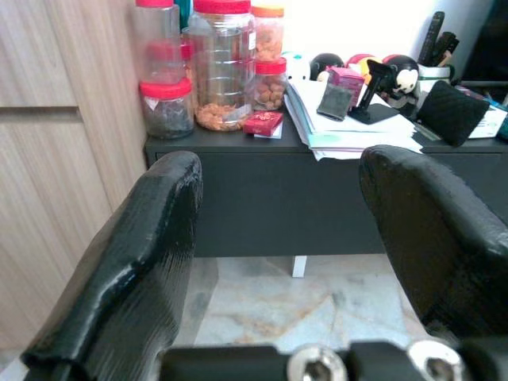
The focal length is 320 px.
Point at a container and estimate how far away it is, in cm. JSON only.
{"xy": [167, 103], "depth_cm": 62.1}
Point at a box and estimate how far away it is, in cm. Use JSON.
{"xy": [343, 77], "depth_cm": 67.6}
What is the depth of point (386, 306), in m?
0.955
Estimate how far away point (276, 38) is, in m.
0.726
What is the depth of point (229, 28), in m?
0.605
